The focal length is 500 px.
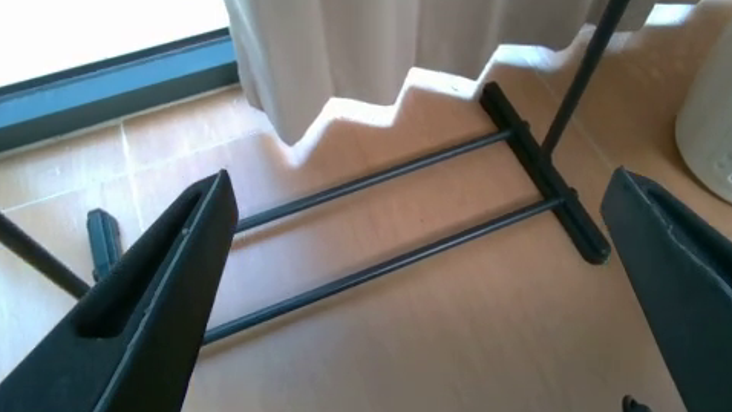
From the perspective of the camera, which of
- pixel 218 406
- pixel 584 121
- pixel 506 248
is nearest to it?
pixel 218 406

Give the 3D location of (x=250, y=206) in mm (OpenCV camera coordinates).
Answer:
(-200, -1, 877)

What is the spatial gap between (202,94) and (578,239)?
748mm

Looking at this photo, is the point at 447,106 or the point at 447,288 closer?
the point at 447,288

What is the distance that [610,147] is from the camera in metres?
0.935

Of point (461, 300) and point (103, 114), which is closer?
point (461, 300)

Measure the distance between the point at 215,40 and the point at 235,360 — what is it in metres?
0.607

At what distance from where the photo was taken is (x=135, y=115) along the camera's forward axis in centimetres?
97.1

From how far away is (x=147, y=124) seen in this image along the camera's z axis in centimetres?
96.6

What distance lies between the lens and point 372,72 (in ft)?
2.918

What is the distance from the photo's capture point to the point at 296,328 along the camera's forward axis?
2.521ft

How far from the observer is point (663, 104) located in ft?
3.250

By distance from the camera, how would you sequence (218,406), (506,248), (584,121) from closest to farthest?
(218,406)
(506,248)
(584,121)

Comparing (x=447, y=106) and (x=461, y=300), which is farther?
(x=447, y=106)

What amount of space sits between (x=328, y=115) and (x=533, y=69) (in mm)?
444

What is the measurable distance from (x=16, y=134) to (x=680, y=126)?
47.80 inches

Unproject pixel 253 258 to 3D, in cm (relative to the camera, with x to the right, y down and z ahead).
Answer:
(-18.5, 8.5, 83.0)

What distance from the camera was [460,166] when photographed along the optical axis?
0.917m

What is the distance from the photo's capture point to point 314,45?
82.2 cm

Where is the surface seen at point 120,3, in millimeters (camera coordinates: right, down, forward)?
(-425, -350, 879)

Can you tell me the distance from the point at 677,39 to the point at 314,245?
0.936 metres

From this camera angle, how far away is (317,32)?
80.8cm

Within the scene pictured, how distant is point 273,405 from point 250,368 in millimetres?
64
